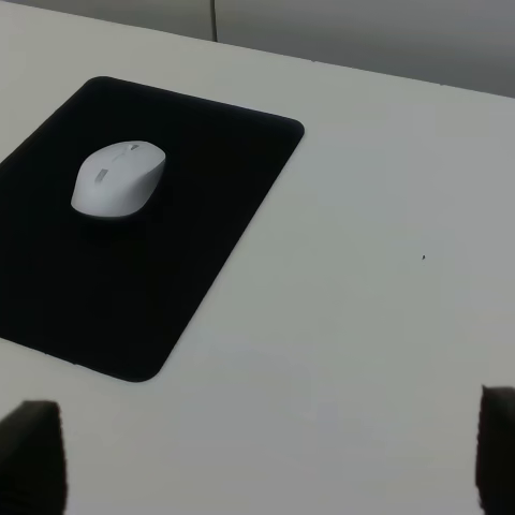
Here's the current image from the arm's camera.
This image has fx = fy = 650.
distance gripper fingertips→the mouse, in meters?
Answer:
The Euclidean distance from the gripper fingertips to the mouse is 0.435 meters.
